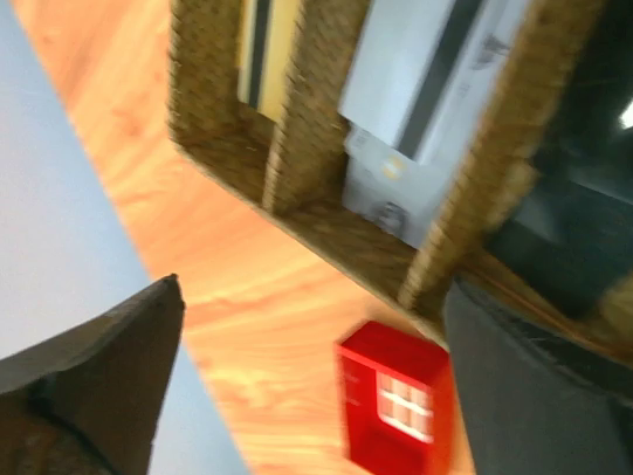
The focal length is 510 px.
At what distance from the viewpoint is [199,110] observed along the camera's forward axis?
0.954 feet

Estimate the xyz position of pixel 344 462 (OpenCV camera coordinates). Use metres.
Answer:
(0.023, 0.182, 0.410)

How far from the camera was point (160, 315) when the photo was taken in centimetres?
13.2

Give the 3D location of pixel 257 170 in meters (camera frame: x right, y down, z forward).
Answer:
(-0.034, -0.039, 0.291)

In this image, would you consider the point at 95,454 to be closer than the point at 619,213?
Yes

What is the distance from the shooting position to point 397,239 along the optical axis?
0.264 meters

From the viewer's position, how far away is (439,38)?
20.5 centimetres

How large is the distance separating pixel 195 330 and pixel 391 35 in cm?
36.7

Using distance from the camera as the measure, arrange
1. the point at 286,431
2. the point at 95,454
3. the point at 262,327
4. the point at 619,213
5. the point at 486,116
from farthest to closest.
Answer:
the point at 286,431
the point at 262,327
the point at 619,213
the point at 486,116
the point at 95,454

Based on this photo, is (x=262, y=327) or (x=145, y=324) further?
(x=262, y=327)

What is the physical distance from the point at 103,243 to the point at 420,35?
1.447ft

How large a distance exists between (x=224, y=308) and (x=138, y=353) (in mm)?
333

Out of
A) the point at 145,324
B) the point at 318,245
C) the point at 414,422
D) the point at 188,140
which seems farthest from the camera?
the point at 414,422

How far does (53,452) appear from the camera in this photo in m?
0.079

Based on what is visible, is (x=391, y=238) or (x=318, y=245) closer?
(x=318, y=245)

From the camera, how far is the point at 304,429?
1.419ft

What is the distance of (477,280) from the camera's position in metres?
0.240

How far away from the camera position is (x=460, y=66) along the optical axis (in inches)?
8.00

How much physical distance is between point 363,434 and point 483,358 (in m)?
0.245

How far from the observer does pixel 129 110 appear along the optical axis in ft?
1.400

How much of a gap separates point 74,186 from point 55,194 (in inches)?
0.81

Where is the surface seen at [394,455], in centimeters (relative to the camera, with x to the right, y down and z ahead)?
(5.2, 14.4, 33.5)

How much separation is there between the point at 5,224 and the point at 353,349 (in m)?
0.392
